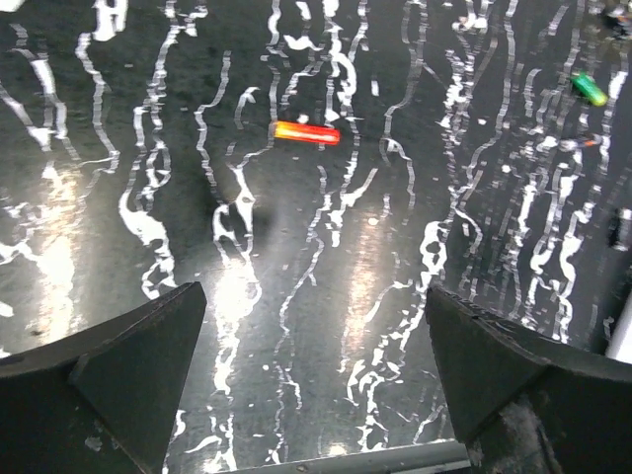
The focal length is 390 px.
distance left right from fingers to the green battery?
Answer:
Right 236 mm
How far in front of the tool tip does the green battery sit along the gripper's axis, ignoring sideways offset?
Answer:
245 mm
